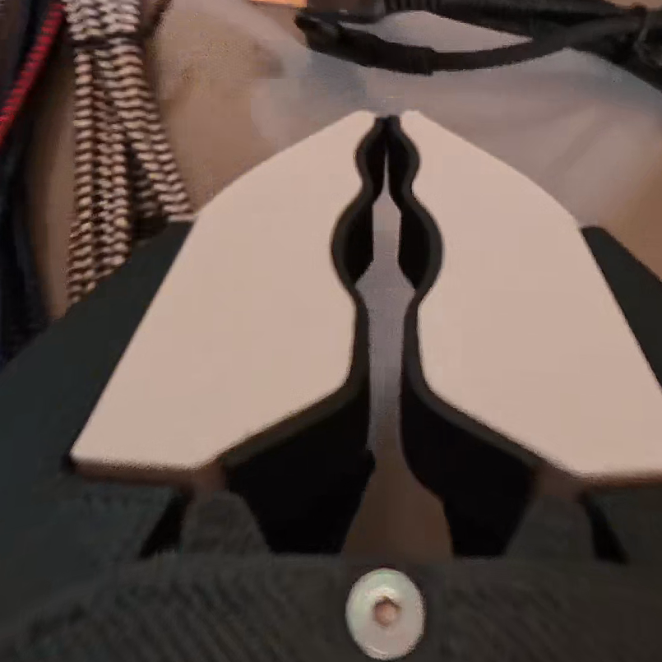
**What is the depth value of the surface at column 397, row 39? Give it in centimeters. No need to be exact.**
16 centimeters.

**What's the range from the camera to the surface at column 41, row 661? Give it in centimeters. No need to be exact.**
6 centimeters.

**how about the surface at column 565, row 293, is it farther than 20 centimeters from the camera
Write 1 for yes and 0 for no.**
0

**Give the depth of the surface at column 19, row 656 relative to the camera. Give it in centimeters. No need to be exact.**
6 centimeters.

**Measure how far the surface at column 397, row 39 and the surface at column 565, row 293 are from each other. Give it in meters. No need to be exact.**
0.11 meters.

